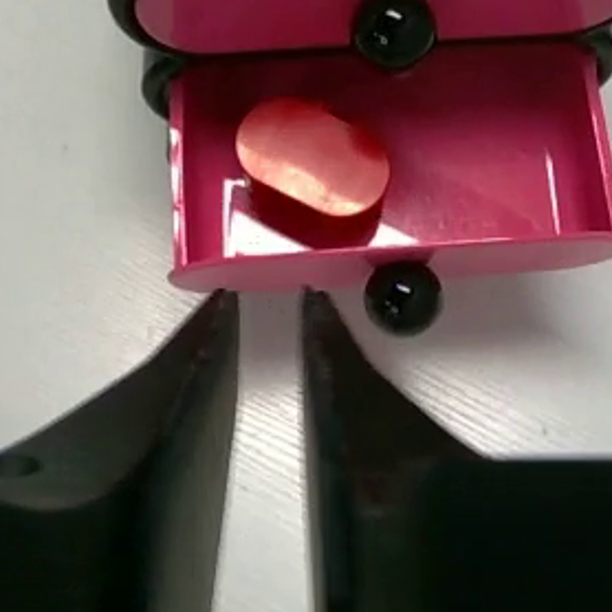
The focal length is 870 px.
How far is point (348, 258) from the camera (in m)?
0.323
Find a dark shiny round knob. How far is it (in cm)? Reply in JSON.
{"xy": [401, 291], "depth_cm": 32.3}
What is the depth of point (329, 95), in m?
0.365
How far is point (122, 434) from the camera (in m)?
0.085
